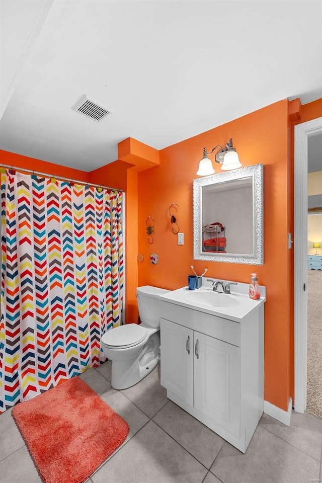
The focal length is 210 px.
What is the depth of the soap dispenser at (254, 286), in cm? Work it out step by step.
Endpoints: (251, 273), (255, 300)
Real size ≈ 20.1 cm
Size in the image = √((255 - 251)² + (300 - 273)²) = 27 px
Depth = focal length · real size / size in the image = 210 · 20.1 / 27 = 156.3 cm
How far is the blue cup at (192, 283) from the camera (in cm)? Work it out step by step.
Endpoints: (192, 275), (192, 290)
Real size ≈ 13.9 cm
Size in the image = 290 - 275 = 15 px
Depth = focal length · real size / size in the image = 210 · 13.9 / 15 = 194.6 cm
